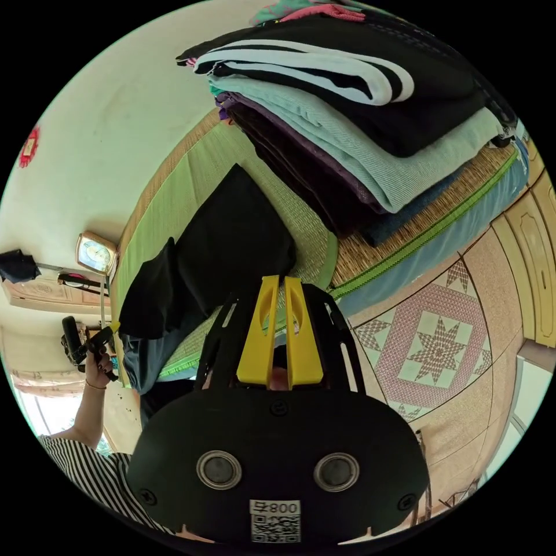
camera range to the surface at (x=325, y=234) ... 0.208m
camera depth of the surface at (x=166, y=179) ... 0.506m
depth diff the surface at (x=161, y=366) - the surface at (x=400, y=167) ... 0.295m
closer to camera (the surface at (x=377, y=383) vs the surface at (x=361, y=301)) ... The surface at (x=361, y=301)
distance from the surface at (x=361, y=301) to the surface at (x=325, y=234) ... 0.106m
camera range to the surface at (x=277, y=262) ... 0.235m
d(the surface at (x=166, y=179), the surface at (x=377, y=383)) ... 1.334m
